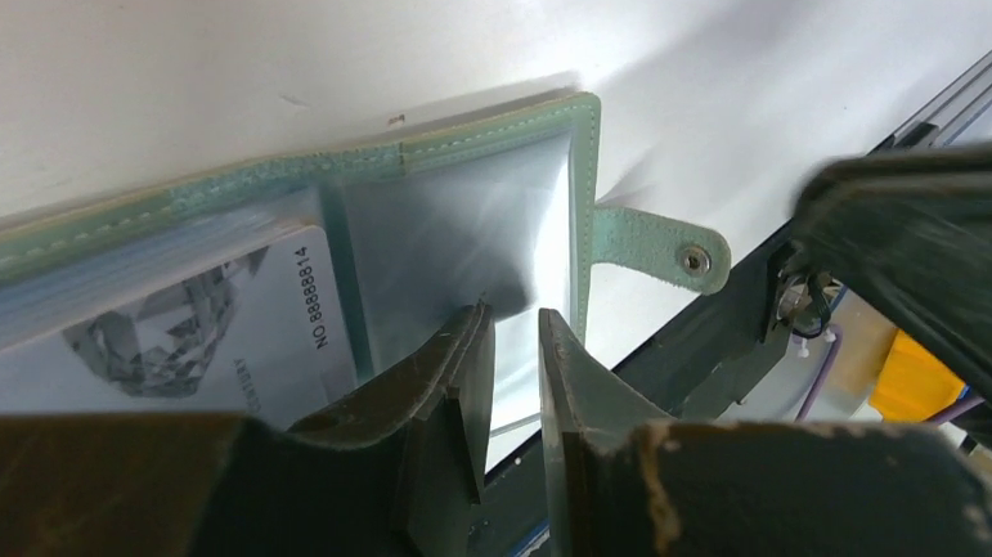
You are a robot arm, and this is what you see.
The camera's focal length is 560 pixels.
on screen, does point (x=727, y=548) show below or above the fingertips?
below
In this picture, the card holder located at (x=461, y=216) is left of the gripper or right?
left
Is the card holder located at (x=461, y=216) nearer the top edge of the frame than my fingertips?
yes
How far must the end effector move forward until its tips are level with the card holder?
1.3 centimeters
